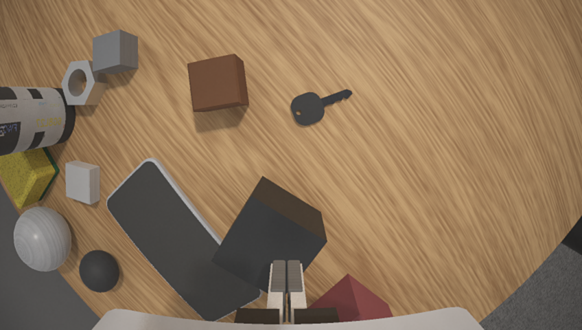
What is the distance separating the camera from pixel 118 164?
22.7cm

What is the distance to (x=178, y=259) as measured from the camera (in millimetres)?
232

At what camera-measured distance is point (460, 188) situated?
0.730ft

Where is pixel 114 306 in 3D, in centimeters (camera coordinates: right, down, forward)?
(-20.1, 16.2, 25.8)

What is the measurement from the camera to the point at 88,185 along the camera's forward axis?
21.3 centimetres

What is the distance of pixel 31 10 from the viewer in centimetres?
19.8

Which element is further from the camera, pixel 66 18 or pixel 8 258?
pixel 8 258

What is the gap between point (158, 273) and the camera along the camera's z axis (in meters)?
0.25

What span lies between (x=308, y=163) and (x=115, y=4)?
227 millimetres

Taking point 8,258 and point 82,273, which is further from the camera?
point 8,258

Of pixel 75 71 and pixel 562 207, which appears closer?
pixel 75 71

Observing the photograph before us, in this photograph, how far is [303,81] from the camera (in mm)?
211

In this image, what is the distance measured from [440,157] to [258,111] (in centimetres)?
15.4

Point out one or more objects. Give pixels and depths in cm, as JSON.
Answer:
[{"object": "cube", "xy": [270, 235], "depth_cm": 17.5}, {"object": "block", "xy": [217, 83], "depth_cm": 17.9}, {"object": "key", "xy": [314, 106], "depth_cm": 21.1}, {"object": "ball", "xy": [99, 271], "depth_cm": 21.0}, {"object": "phone", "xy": [177, 241], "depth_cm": 22.9}]

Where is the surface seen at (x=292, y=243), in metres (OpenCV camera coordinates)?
(0.001, 0.049, 0.176)

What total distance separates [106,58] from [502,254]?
408 millimetres

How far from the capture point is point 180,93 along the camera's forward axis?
21.4 cm

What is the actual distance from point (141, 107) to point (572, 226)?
488 millimetres
